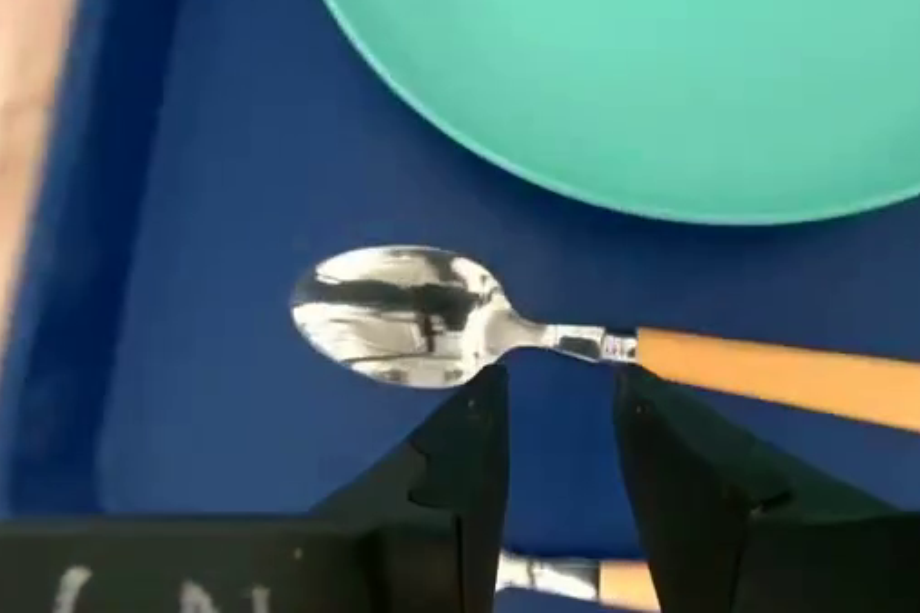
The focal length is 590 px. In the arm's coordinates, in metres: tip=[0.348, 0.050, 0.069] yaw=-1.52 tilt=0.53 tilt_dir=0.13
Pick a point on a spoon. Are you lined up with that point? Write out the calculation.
Spoon: at (621, 345)
Spot straight below the gripper: (562, 397)
Error right in the image ≈ 0.018 m
Error up in the image ≈ 0.015 m
Image right, in the arm's axes = (cos(yaw), sin(yaw)) = (cos(-1.52), sin(-1.52)) = (0.051, -0.999)
Image up, in the arm's axes = (-sin(yaw), cos(yaw)) = (0.999, 0.051)
Move = error right * image right + error up * image up = 0.018 * (0.051, -0.999) + 0.015 * (0.999, 0.051) = (0.016, -0.017) m
Target = tip + move = (0.348, 0.050) + (0.016, -0.017) = (0.364, 0.033) m
Length of the move = sqrt(0.016^2 + (-0.017)^2) = 0.023 m
Lined up (within 0.02 m)? 0.023 >= 0.02, so no
